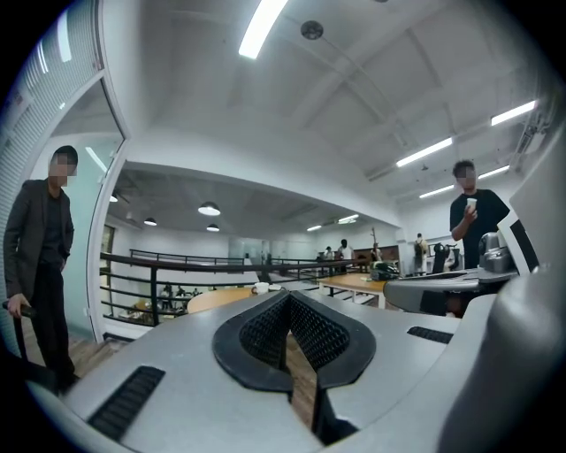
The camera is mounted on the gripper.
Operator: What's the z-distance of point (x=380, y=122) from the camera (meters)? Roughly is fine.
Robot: 2.1
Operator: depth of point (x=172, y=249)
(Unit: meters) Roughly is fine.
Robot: 4.8
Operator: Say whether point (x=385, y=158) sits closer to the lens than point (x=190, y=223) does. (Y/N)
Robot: Y
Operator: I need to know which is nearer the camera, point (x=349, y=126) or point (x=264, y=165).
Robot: point (x=264, y=165)
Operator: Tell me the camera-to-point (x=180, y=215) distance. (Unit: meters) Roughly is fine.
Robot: 5.1
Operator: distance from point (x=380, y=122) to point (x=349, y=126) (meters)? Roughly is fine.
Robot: 0.7
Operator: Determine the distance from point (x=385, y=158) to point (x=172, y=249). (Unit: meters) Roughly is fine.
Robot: 8.5
